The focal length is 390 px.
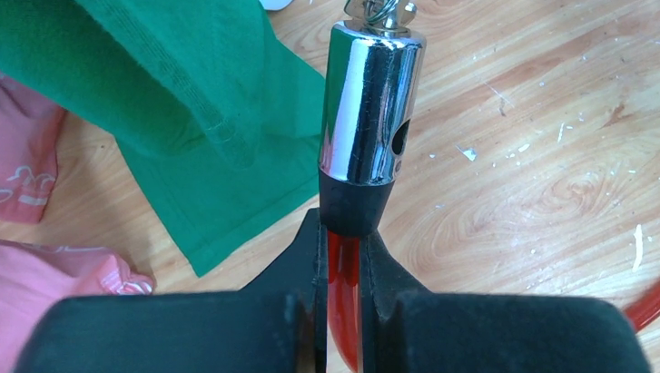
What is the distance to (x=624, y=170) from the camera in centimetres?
27.8

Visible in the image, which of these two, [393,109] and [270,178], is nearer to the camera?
[393,109]

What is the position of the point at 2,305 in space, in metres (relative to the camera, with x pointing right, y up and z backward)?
(-0.185, -0.067, -0.230)

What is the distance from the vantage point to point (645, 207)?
0.272 m

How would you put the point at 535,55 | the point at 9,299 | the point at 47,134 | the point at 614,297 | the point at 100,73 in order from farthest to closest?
the point at 47,134, the point at 535,55, the point at 614,297, the point at 9,299, the point at 100,73

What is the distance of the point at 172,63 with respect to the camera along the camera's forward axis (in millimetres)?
82

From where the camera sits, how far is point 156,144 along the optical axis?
171 millimetres

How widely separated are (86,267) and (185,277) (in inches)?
2.87

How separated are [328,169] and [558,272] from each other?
0.242 meters

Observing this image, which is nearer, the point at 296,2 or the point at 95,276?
the point at 95,276

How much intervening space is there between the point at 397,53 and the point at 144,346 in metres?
0.084

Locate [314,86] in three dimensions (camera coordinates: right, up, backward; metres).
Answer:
(-0.011, 0.075, -0.295)

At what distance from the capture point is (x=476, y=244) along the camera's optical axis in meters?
0.289

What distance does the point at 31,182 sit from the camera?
0.321 meters

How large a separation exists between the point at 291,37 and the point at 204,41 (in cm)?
25.2

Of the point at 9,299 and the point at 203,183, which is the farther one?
the point at 203,183

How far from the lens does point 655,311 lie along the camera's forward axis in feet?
0.854

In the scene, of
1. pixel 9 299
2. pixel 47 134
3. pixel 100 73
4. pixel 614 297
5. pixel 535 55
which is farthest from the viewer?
pixel 47 134

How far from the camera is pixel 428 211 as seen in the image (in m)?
0.299

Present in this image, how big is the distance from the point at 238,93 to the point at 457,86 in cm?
24.3

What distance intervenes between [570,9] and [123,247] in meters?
0.418

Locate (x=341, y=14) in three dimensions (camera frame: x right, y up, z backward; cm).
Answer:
(1.1, 14.9, -33.6)

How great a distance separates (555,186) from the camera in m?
0.285
